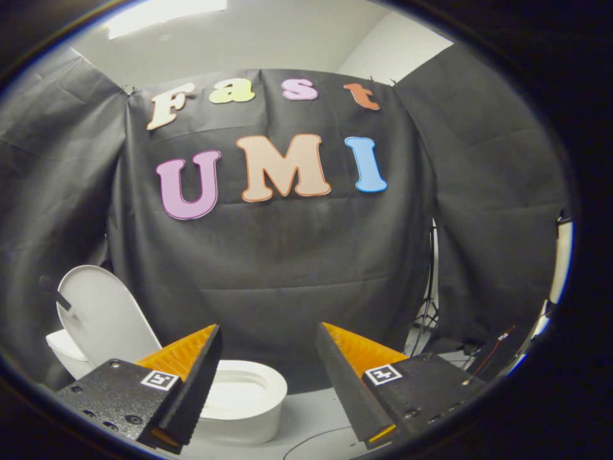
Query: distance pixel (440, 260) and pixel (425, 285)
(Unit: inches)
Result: 5.9
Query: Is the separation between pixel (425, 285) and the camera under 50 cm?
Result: No.
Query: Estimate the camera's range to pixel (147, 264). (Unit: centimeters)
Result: 60.8
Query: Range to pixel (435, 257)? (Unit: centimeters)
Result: 86.2
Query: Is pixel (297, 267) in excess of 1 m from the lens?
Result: No.
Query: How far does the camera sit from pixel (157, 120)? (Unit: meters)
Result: 0.704
